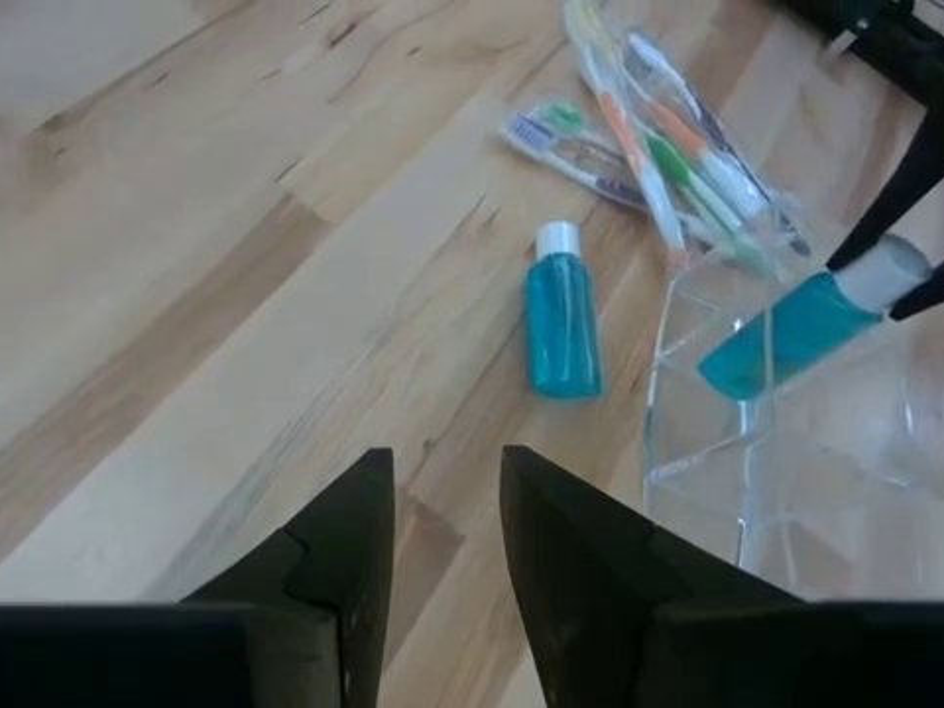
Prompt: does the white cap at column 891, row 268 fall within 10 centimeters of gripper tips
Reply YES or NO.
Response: NO

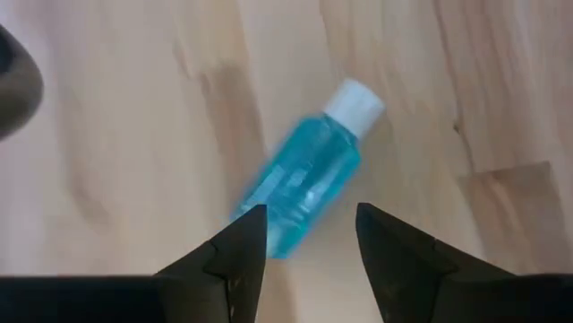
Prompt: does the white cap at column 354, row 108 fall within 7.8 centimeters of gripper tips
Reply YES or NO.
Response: YES

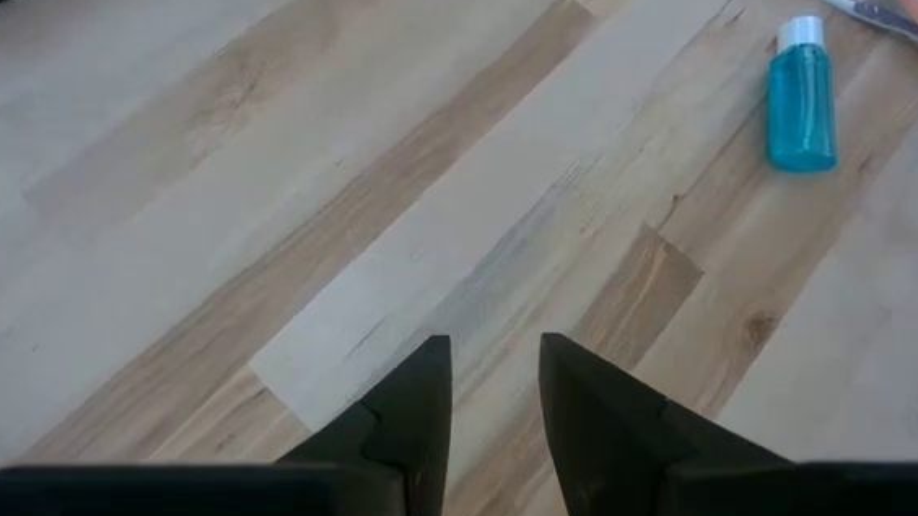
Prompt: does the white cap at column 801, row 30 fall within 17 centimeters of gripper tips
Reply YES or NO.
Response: NO

